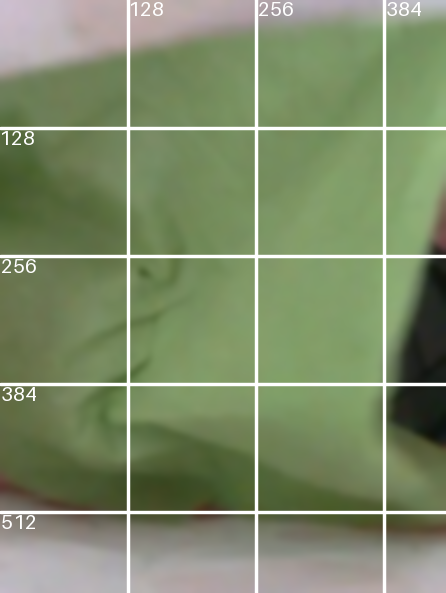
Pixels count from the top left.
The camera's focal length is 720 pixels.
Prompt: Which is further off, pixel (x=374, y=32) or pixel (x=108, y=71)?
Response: pixel (x=108, y=71)

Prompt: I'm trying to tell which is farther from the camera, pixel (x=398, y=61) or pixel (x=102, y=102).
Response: pixel (x=102, y=102)

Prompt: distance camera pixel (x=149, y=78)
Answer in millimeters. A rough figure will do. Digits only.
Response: 194

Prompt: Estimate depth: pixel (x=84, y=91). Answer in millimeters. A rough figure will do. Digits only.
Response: 199

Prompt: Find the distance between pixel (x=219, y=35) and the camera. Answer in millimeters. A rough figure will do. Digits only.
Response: 183

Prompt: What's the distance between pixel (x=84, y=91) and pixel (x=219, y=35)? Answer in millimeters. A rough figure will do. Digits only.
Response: 42

